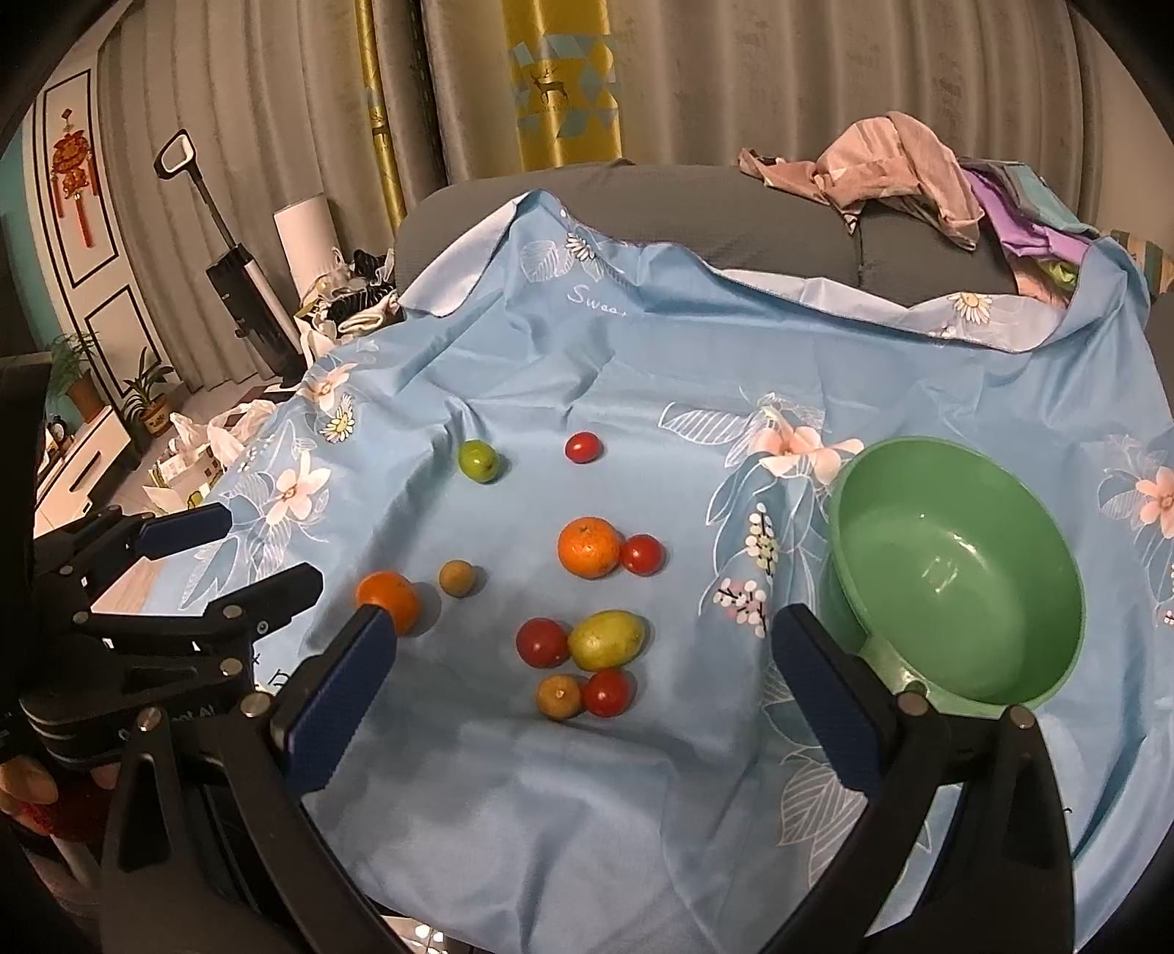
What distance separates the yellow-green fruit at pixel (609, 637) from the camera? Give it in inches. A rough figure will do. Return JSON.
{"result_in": 9}
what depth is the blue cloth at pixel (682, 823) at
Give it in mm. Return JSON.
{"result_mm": 162}
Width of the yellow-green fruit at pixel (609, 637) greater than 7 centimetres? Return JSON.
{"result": false}
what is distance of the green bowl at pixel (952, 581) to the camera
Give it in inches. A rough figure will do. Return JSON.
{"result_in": 10}
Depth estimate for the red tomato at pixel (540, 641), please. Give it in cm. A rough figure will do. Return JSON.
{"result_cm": 25}
